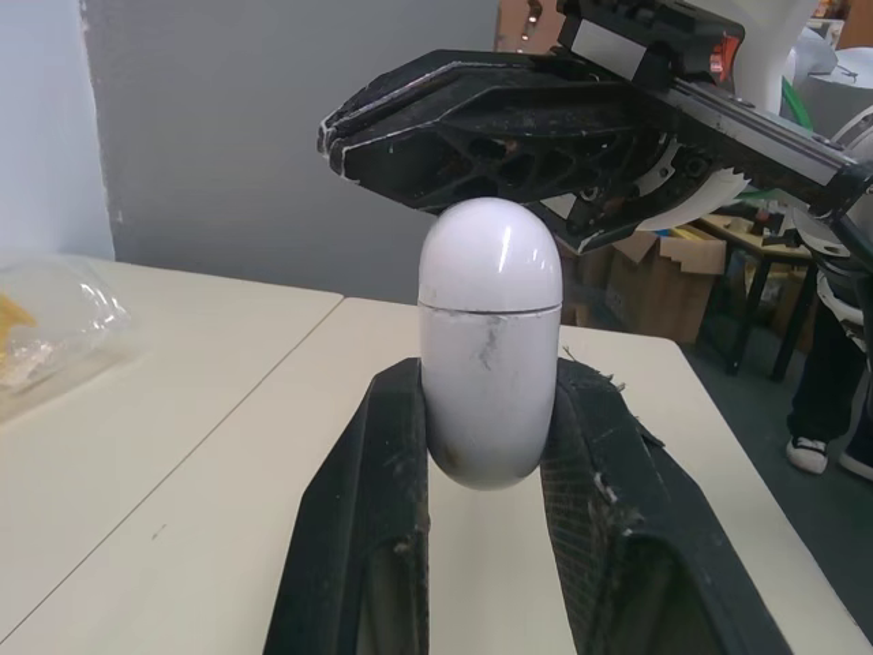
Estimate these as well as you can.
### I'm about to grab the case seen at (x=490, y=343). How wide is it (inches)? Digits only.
0.8

